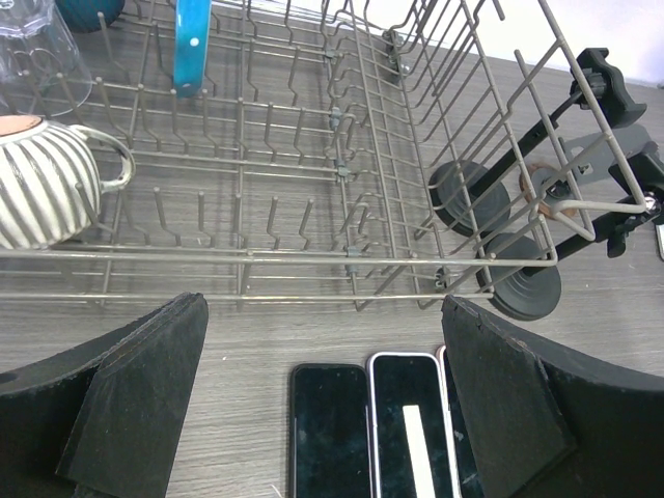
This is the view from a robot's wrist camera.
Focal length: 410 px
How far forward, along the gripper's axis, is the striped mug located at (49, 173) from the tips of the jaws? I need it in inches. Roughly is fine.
Approx. 5 in.
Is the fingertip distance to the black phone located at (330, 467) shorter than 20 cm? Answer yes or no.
No
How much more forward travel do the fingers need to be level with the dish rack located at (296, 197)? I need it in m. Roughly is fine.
About 0.26 m along the axis.
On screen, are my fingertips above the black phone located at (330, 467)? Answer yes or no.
Yes.
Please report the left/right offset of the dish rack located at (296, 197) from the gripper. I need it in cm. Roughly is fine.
4 cm to the left, more or less.
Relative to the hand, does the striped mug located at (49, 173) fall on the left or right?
I'm going with left.
